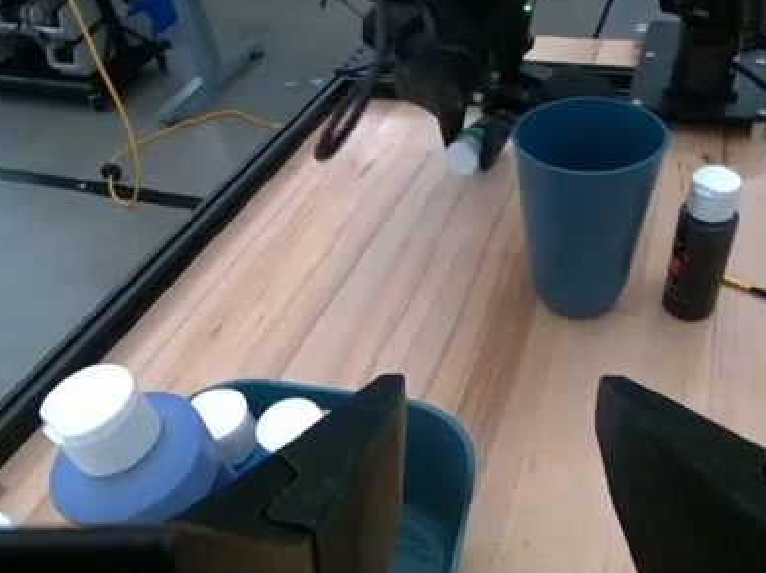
> Suppose two copies of the white cap at <99, 416> slid sideways at the same speed in opposite directions. Which way, left or right, is the one that exits the photo first going?
Left
> If the screen darkens row by row starting at the top, which of the slim blue bottle at <138, 468> or the dark paint bottle at <710, 210> goes dark first?
The dark paint bottle
> Is there more horizontal room between the dark paint bottle at <710, 210> and the right edge of the photo than between it and the left edge?
No
> In a top-to-bottom list of what's in the photo, would the dark paint bottle at <710, 210> be placed after the white cap at <99, 416>?
No
> Seen from the camera, would moving leftward make the gripper's sideways miss of the white cap at <99, 416> worse?
No
> If crop_x is updated from the slim blue bottle at <138, 468>'s center x to the dark paint bottle at <710, 210>'s center x, does the crop move toward the right or left?
Right
